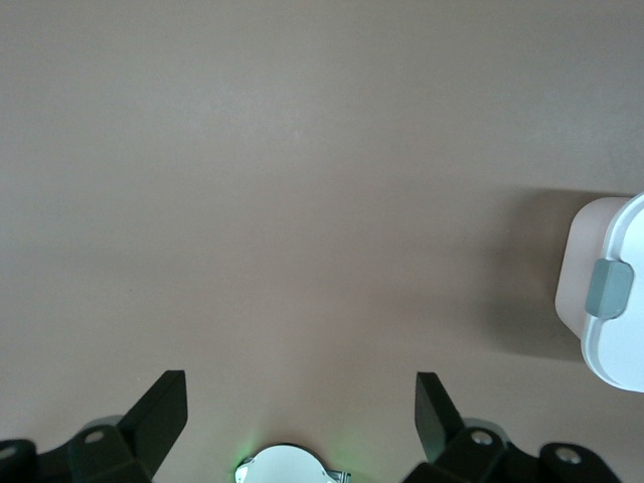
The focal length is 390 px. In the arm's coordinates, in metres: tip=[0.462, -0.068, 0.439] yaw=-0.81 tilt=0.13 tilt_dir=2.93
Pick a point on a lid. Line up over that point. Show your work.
Lid: pixel (614, 331)
Spot straight below the gripper: (349, 239)
Offset right in the picture ≈ 0.301 m
Offset up in the picture ≈ -0.082 m
Picture right, in the arm's axes = (cos(yaw), sin(yaw)) = (cos(-0.81), sin(-0.81)) = (0.689, -0.724)
Picture up, in the arm's axes = (-sin(yaw), cos(yaw)) = (0.724, 0.689)
Move = offset right · picture right + offset up · picture up = 0.301 · (0.689, -0.724) + (-0.082) · (0.724, 0.689) = (0.148, -0.274) m
Goal = tip + move = (0.462, -0.068) + (0.148, -0.274) = (0.610, -0.342) m
Distance to move = √(0.148² + (-0.274)²) = 0.311 m
Lined up already (within 0.02 m)? 0.311 ≥ 0.02, so no
